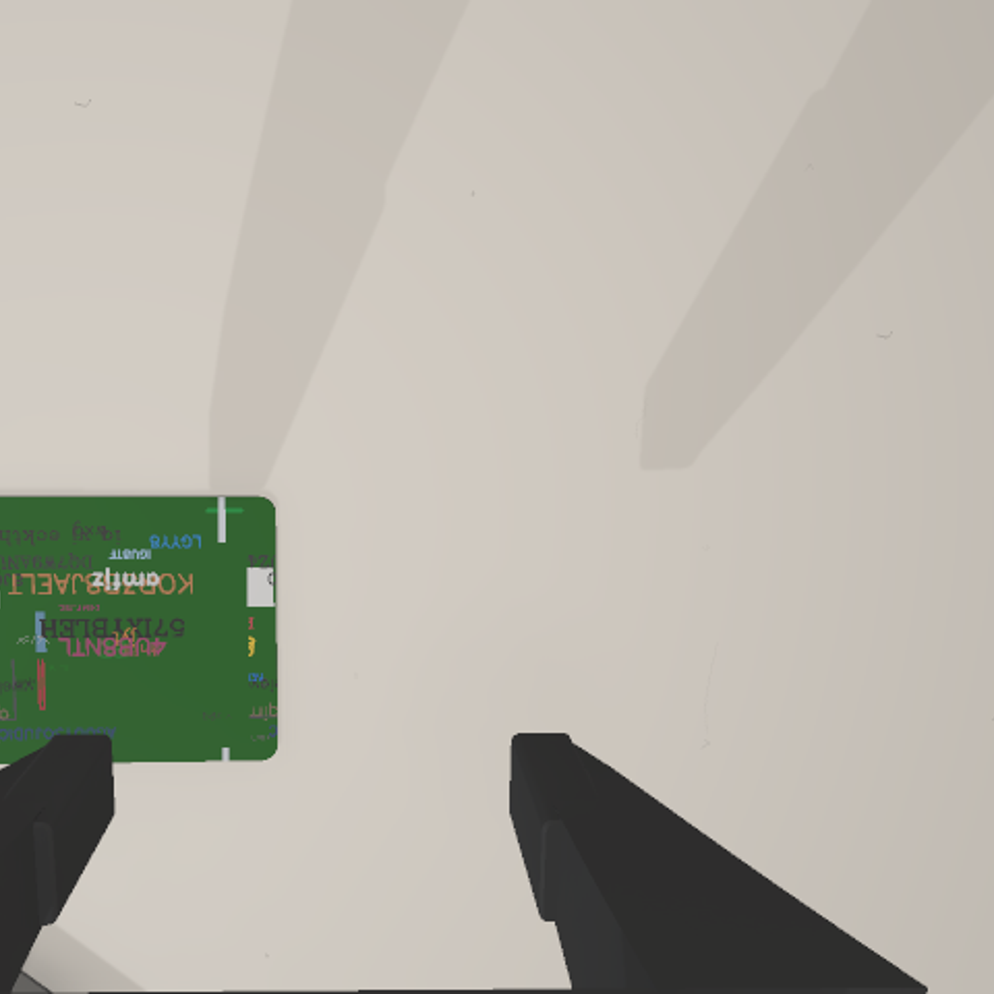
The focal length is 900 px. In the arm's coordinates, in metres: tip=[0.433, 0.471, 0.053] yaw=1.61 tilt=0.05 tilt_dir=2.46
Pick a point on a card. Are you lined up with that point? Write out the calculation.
Card: pixel (52, 626)
Going straight down, the gripper lands at: (318, 705)
Gap right in the picture ≈ -0.051 m
Gap up in the picture ≈ 0.017 m
Picture right, in the arm's axes = (cos(yaw), sin(yaw)) = (cos(1.61), sin(1.61)) = (-0.039, 0.999)
Picture up, in the arm's axes = (-sin(yaw), cos(yaw)) = (-0.999, -0.039)
Move = gap right * picture right + gap up * picture up = -0.051 * (-0.039, 0.999) + 0.017 * (-0.999, -0.039) = (-0.015, -0.052) m
Target = tip + move = (0.433, 0.471) + (-0.015, -0.052) = (0.418, 0.419) m
Length of the move = sqrt((-0.015)^2 + (-0.052)^2) = 0.054 m
Lined up (within 0.02 m)? 0.054 >= 0.02, so no
